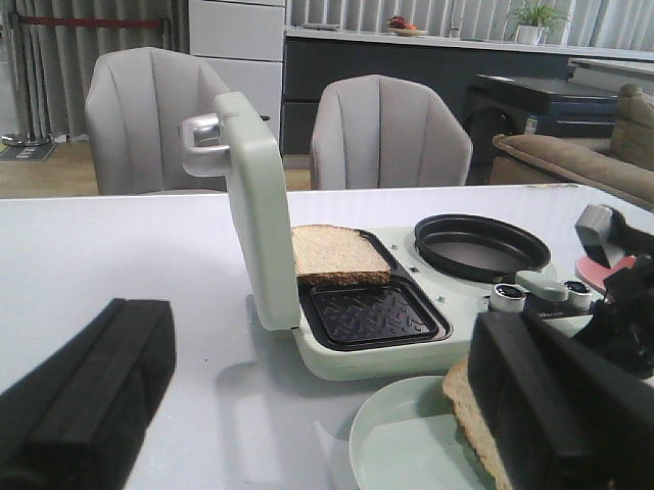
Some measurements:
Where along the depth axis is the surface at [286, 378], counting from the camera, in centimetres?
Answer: 47.9 cm.
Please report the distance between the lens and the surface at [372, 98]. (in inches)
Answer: 58.0 in.
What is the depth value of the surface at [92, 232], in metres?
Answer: 0.737 m.
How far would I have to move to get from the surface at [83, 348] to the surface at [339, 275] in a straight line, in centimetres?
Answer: 45.4 cm.
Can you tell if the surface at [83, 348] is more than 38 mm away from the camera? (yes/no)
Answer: Yes.
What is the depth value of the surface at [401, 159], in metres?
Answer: 1.494 m.
